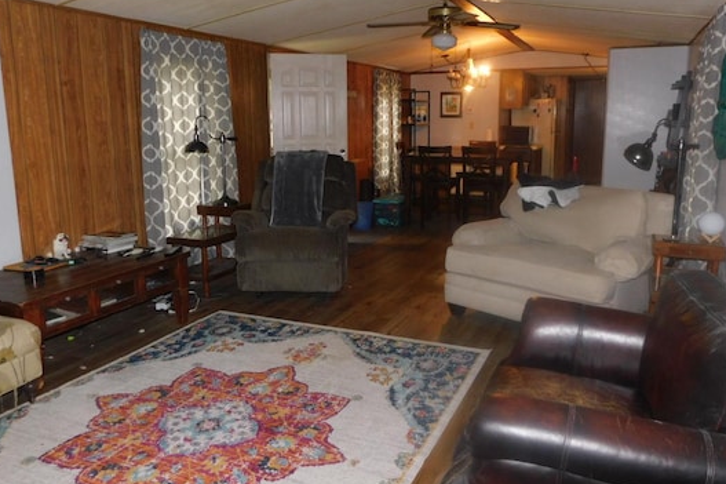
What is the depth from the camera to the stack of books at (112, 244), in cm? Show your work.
Edges: (79, 242), (137, 242)
Actual size across the line of sight ≈ 38.5 cm
Size in pixels = 137 - 79 = 58 px
Focal length ≈ 600 px
Depth = focal length × actual size / size in pixels = 600 × 38.5 / 58 = 398.3 cm
